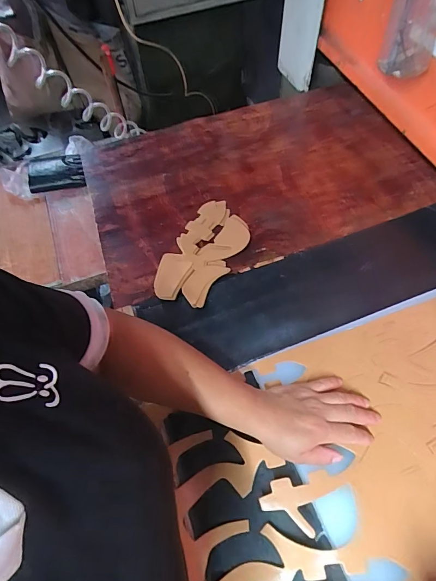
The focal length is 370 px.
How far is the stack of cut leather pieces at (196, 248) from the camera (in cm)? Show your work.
Endpoints: (226, 204), (156, 297)
Physical span: about 19.5 cm
Apparent span = sqrt((226 - 156)^2 + (297 - 204)^2) = 116 px
Distance from the camera = focal length * physical span / apparent span = 370 * 19.5 / 116 = 62.2 cm
